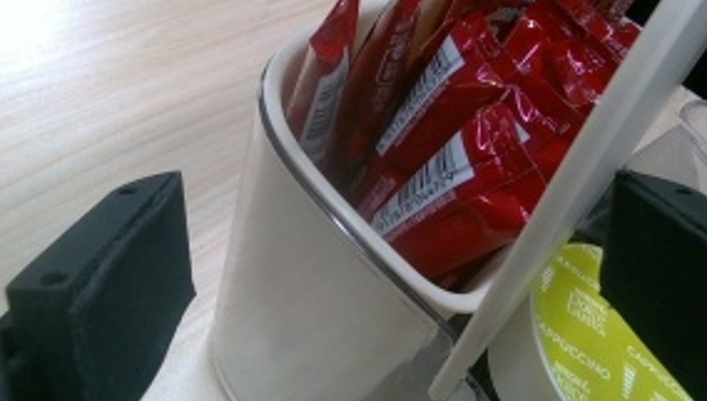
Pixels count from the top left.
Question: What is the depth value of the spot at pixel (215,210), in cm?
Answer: 25.4 centimetres

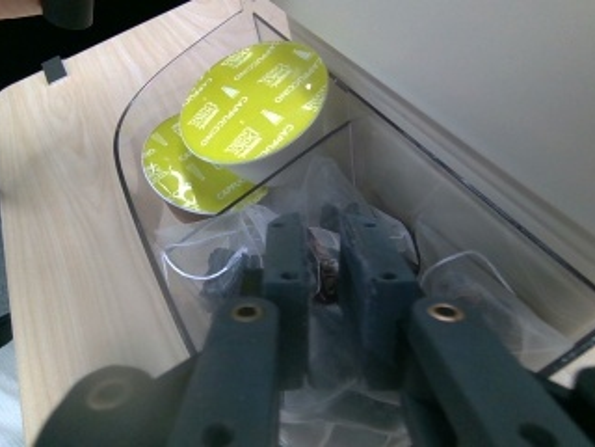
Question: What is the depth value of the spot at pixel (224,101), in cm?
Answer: 13.6 centimetres

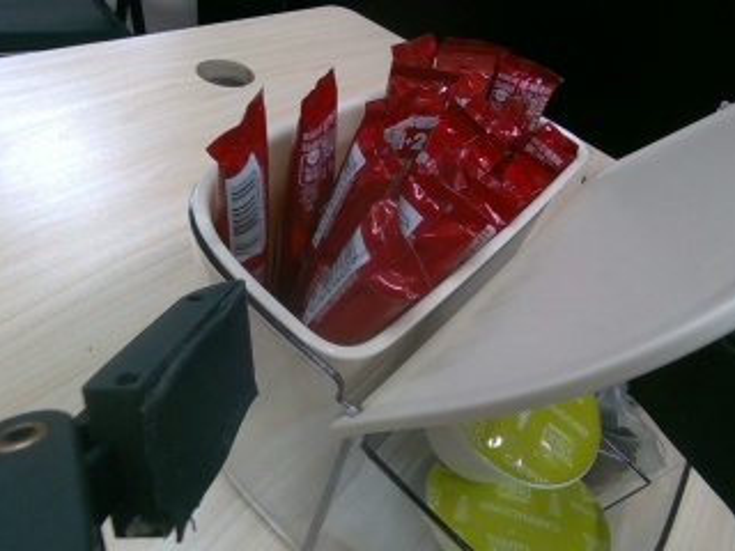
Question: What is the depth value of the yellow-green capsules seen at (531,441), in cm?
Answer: 12.7 centimetres

